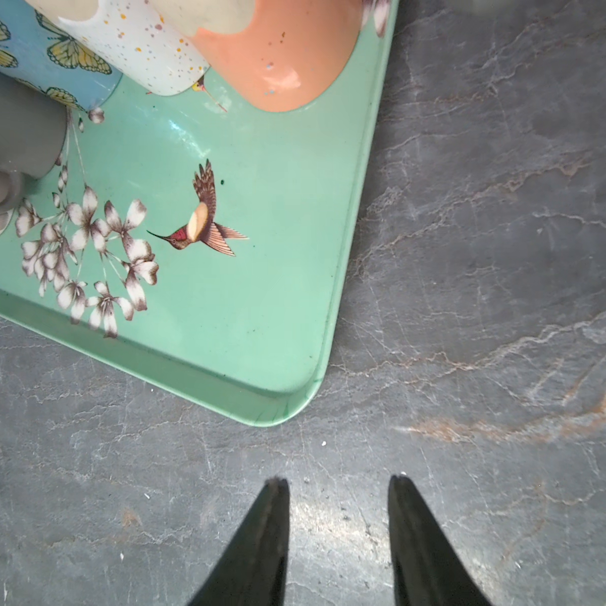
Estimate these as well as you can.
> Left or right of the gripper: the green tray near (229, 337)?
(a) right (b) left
(b) left
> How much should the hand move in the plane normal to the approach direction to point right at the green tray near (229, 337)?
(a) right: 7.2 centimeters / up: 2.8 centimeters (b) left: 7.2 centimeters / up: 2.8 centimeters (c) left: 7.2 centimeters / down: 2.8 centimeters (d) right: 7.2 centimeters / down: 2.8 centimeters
(c) left: 7.2 centimeters / down: 2.8 centimeters
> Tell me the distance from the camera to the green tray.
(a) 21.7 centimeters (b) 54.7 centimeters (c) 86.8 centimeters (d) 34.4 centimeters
(a) 21.7 centimeters
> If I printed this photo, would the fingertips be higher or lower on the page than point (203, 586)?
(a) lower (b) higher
(b) higher
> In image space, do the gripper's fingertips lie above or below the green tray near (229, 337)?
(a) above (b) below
(b) below
